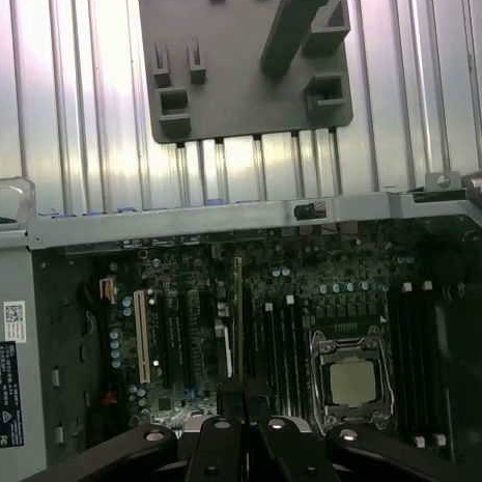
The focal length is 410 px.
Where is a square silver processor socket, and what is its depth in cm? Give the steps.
Position in the image: (347, 378)
Opposite edges: (352, 358), (352, 406)
Size in pixels = 406 − 358 = 48 px
Physical size ≈ 4.7 cm
Distance from the camera = focal length × physical size ÷ size in pixels = 410 × 4.7 ÷ 48 = 40.1 cm
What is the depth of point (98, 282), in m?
0.383
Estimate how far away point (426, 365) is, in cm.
40.2
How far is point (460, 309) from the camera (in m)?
0.368
